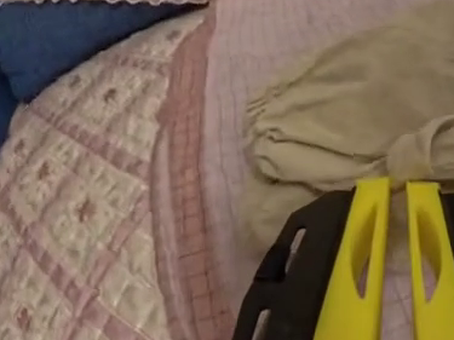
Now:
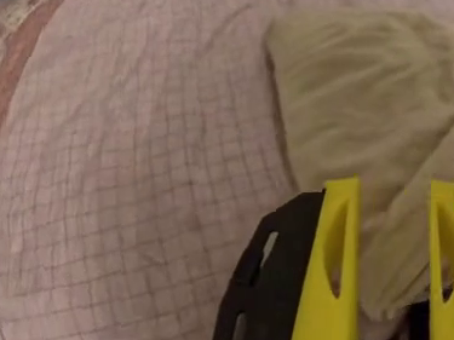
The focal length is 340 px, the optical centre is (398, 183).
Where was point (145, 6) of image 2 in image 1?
[315, 18]
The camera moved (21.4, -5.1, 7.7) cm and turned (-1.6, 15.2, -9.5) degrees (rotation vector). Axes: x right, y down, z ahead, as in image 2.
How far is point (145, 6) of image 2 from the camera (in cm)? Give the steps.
In image 1: (315, 18)
Lens distortion: too large to triangulate
Depth: about 49.3 cm
